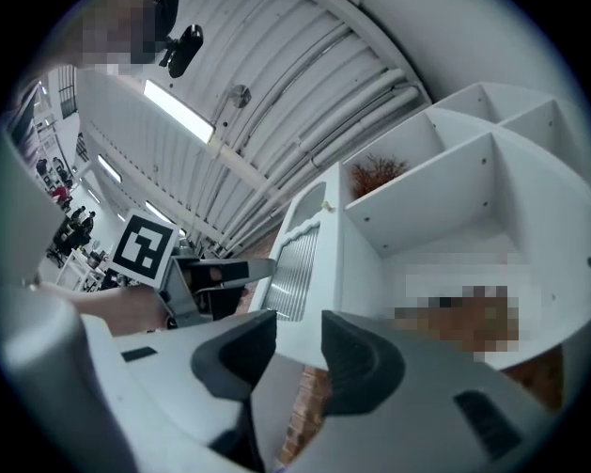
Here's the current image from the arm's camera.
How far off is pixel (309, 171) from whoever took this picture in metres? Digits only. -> 1.20
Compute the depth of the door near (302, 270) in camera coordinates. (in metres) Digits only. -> 0.31
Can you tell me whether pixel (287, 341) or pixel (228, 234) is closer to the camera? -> pixel (287, 341)
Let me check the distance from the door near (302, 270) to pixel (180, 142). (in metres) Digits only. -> 2.58
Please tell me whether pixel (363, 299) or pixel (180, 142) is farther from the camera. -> pixel (180, 142)
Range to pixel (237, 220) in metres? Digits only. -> 1.96
